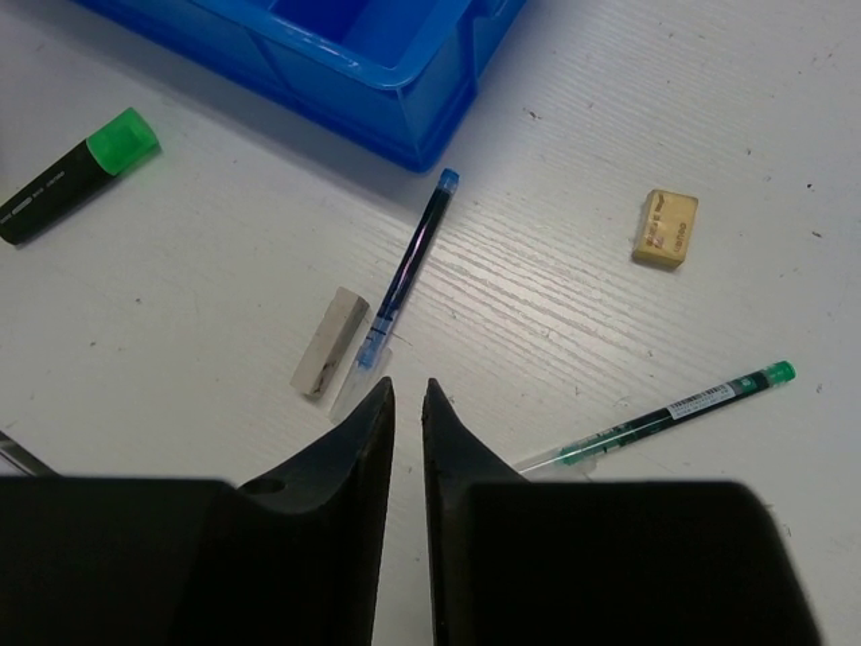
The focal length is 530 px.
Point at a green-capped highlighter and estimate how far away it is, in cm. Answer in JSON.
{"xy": [74, 175], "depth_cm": 29.5}
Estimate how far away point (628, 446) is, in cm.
24.5
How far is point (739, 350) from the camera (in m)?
0.25
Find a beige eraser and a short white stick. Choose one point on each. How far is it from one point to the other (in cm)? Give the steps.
Beige eraser: pixel (666, 226), depth: about 25.0 cm
Short white stick: pixel (331, 342), depth: about 25.4 cm
Offset across the image: about 16.9 cm
Depth offset = 25.4 - 25.0 = 0.4 cm
Distance = sqrt(offset across the image^2 + depth offset^2) = sqrt(16.9^2 + 0.4^2) = 16.9 cm
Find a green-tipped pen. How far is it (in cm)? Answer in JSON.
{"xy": [659, 416], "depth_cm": 24.0}
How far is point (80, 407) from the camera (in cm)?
28.7
